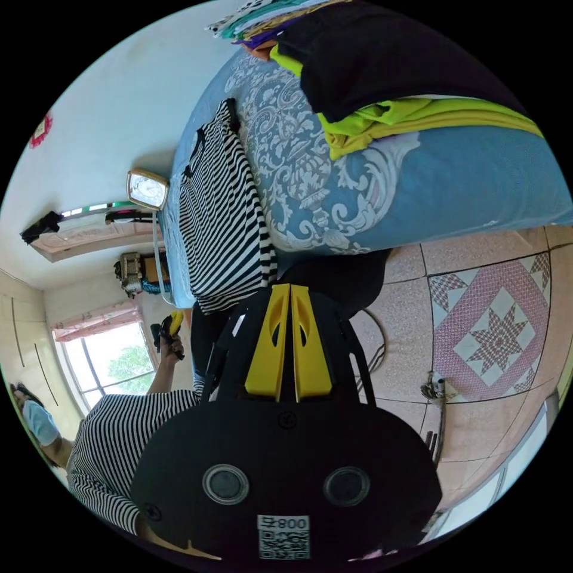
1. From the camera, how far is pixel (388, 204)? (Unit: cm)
Roughly 17.7 cm from the viewpoint.
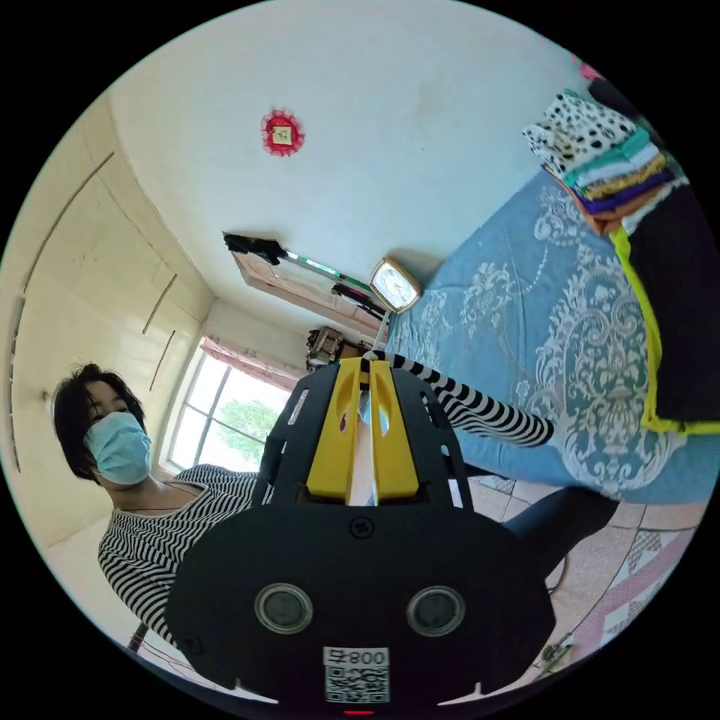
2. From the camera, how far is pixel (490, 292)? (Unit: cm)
Roughly 88.3 cm from the viewpoint.
